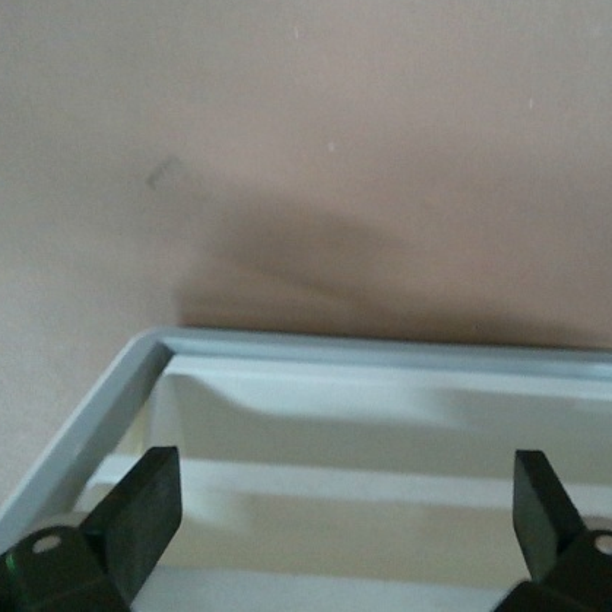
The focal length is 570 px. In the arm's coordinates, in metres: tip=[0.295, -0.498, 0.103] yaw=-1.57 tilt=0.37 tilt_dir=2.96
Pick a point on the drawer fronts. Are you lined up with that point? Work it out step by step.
Drawer fronts: pixel (422, 488)
Where the gripper would land: (375, 294)
Error right in the image ≈ 0.022 m
Error up in the image ≈ -0.028 m
Image right, in the arm's axes = (cos(yaw), sin(yaw)) = (cos(-1.57), sin(-1.57)) = (0.001, -1.000)
Image up, in the arm's axes = (-sin(yaw), cos(yaw)) = (1.000, 0.001)
Move = error right × image right + error up × image up = 0.022 × (0.001, -1.000) + (-0.028) × (1.000, 0.001) = (-0.028, -0.022) m
New position = tip + move = (0.295, -0.498) + (-0.028, -0.022) = (0.267, -0.520) m
Length of the move = √((-0.028)² + (-0.022)²) = 0.036 m
Lined up (within 0.02 m)? 0.036 ≥ 0.02, so no
